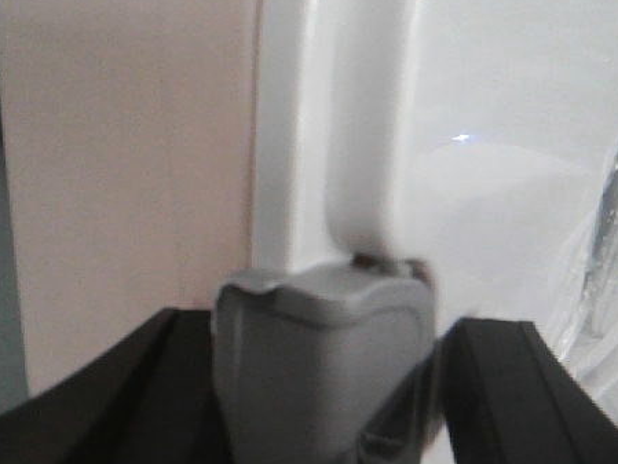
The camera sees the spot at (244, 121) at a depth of 9.9 centimetres.
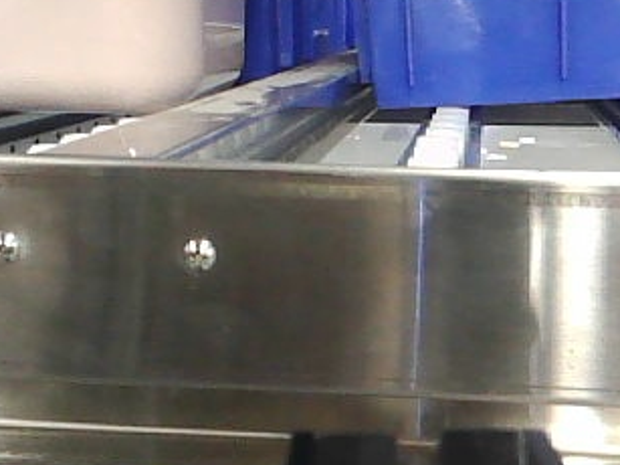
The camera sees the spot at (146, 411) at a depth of 30.5 centimetres.
